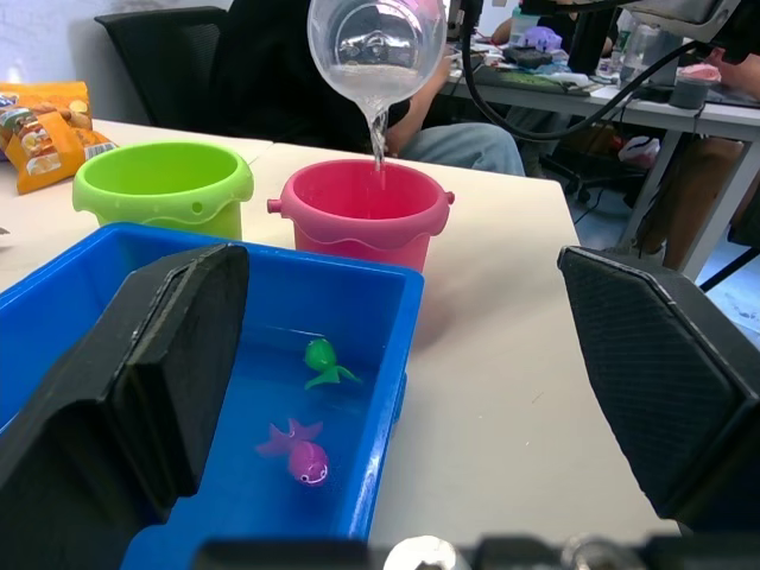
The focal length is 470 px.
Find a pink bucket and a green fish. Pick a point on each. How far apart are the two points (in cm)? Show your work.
Pink bucket: pixel (368, 226), depth ~ 29.0 cm
Green fish: pixel (321, 359), depth ~ 27.5 cm
Gap in the image plane ~ 8.4 cm
Depth gap = 29.0 - 27.5 = 1.5 cm
Straight-line distance = sqrt(gap in the image plane**2 + depth gap**2) = sqrt(8.4**2 + 1.5**2) = 8.5 cm
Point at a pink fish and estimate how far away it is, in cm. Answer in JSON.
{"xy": [306, 457], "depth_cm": 22.0}
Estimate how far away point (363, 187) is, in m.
0.375
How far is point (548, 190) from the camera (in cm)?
60.1
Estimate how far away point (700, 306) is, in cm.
6.6
